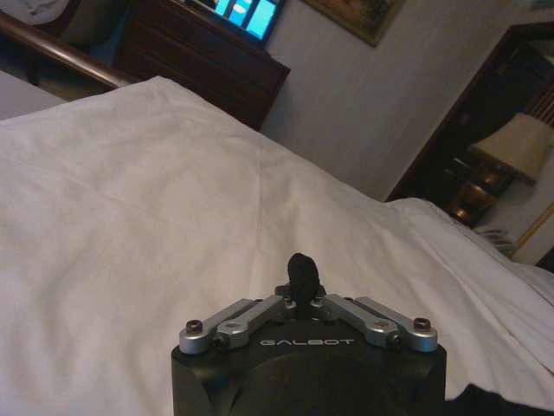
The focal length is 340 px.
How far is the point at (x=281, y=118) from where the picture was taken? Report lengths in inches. 123.7in.
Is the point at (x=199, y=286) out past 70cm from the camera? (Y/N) N.
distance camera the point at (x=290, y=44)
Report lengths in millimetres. 2887mm.
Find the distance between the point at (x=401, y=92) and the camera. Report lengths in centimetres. 313.8cm.
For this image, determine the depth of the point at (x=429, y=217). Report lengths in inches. 52.3in.
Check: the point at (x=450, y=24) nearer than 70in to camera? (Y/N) N.
